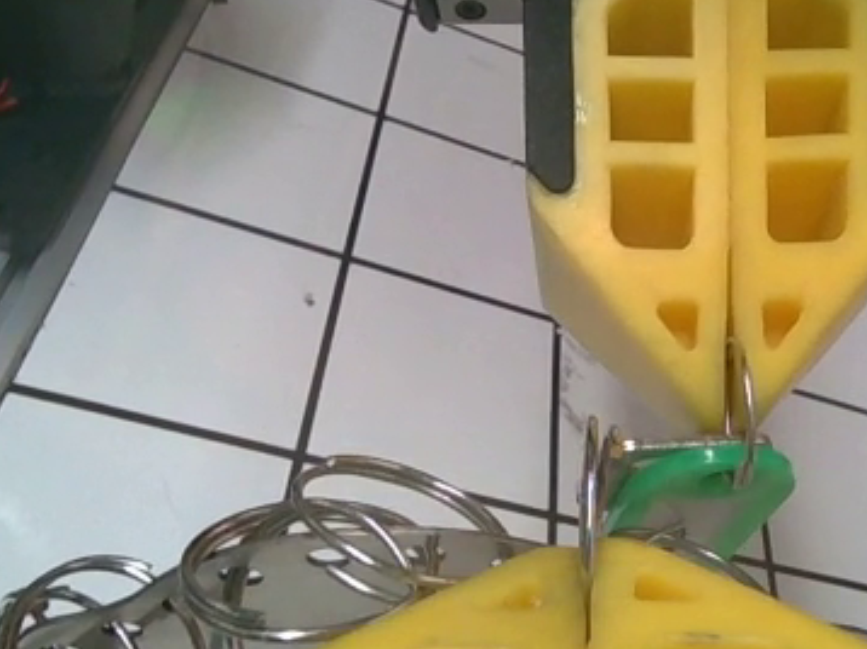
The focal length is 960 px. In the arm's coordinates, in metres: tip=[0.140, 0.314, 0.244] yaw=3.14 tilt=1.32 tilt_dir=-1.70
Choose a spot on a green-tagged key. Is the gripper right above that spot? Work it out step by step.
Green-tagged key: pixel (710, 485)
Spot straight below the gripper: below the picture
Offset right in the picture ~ 0.014 m
Offset up in the picture ~ 0.015 m
Picture right, in the arm's axes = (cos(yaw), sin(yaw)) = (cos(3.14), sin(3.14)) = (-1.000, 0.002)
Picture up, in the arm's axes = (-sin(yaw), cos(yaw)) = (-0.002, -1.000)
Move = offset right * picture right + offset up * picture up = 0.014 * (-1.000, 0.002) + 0.015 * (-0.002, -1.000) = (-0.014, -0.015) m
Goal = tip + move = (0.140, 0.314) + (-0.014, -0.015) = (0.126, 0.299) m
Distance to move = sqrt((-0.014)**2 + (-0.015)**2) = 0.021 m
Lined up (within 0.02 m)? 0.021 >= 0.02, so no
